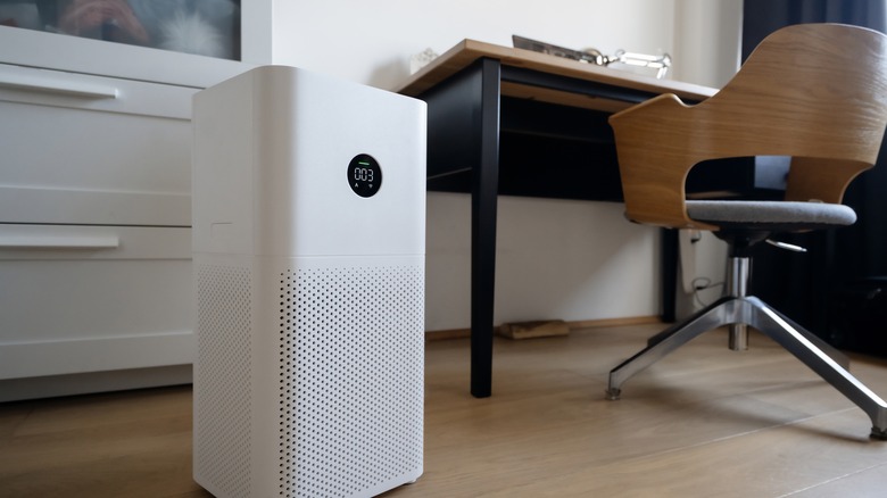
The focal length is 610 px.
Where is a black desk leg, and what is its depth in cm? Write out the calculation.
Location: (485, 227)
Endpoints: (480, 396), (489, 59)
Span in the image = sqrt((489 - 480)^2 + (396 - 59)^2) = 337 px
Physical span ≈ 80.6 cm
Distance from the camera = focal length * physical span / span in the image = 610 * 80.6 / 337 = 145.9 cm
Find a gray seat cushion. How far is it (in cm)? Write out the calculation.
Location: (771, 214)
Endpoints: (687, 210), (855, 216)
Span in the image = sqrt((855 - 687)^2 + (216 - 210)^2) = 168 px
Physical span ≈ 38.1 cm
Distance from the camera = focal length * physical span / span in the image = 610 * 38.1 / 168 = 138.3 cm
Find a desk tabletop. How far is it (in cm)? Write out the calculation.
Location: (548, 67)
Endpoints: (414, 74), (714, 92)
Span in the image = sqrt((714 - 414)^2 + (92 - 74)^2) = 301 px
Physical span ≈ 76.6 cm
Distance from the camera = focal length * physical span / span in the image = 610 * 76.6 / 301 = 155.2 cm
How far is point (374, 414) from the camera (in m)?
0.99
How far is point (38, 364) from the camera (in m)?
1.37
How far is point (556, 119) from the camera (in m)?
1.93
